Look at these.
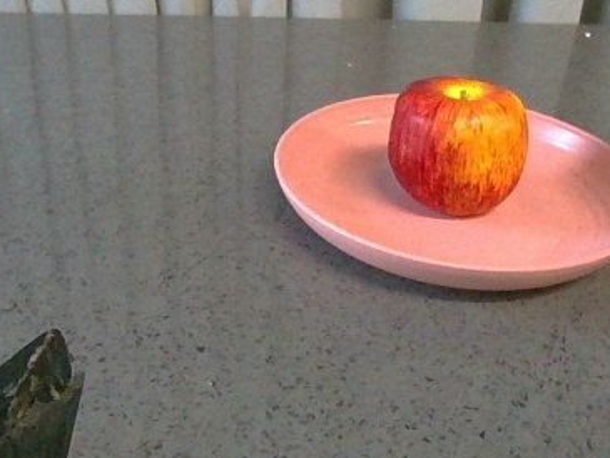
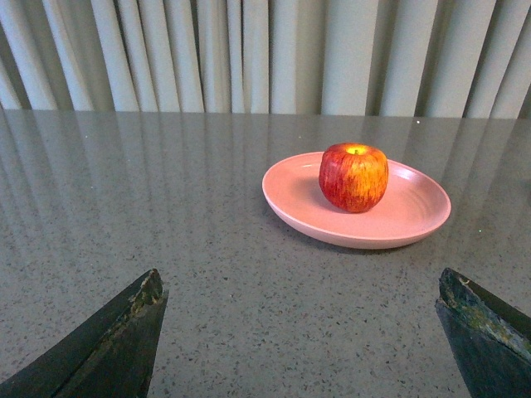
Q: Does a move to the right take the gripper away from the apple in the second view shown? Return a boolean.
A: false
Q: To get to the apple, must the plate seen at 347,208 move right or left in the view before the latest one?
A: right
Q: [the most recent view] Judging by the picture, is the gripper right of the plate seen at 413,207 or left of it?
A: left
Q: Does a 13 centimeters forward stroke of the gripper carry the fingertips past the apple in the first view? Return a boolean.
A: false
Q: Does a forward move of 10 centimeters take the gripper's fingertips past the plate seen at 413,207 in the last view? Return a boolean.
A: false
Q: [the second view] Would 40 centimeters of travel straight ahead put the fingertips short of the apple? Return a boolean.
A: false
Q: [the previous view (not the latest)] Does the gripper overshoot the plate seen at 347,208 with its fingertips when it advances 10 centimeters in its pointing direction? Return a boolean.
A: false
